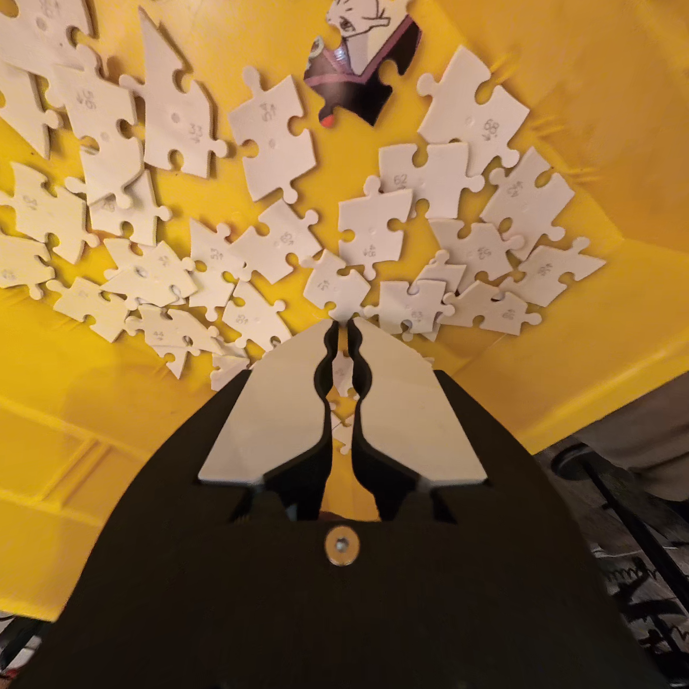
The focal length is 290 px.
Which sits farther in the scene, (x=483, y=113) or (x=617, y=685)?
(x=483, y=113)

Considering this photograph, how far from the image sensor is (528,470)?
6.5 cm

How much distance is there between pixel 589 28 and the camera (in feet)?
0.20

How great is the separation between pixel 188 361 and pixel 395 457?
13.5cm

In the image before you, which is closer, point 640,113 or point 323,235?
point 640,113

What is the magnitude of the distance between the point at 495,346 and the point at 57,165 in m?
0.20

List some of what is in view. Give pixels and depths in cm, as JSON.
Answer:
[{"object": "yellow bin", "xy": [559, 354], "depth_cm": 11.9}]

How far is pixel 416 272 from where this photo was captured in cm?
12.9

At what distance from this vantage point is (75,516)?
0.10 meters

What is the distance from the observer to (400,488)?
6.6cm

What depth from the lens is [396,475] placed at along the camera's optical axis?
65 millimetres

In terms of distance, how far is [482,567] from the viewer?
46mm

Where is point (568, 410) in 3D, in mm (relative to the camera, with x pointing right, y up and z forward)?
(84, -25, 108)

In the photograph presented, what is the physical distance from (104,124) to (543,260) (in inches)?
6.83

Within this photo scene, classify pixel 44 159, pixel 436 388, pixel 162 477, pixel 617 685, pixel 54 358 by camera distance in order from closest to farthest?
pixel 617 685 < pixel 162 477 < pixel 436 388 < pixel 44 159 < pixel 54 358

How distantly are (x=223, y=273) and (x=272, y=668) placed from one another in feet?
0.42

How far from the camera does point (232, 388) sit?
3.42 inches

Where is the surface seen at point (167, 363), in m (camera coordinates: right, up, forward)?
(-0.097, -0.010, 0.157)
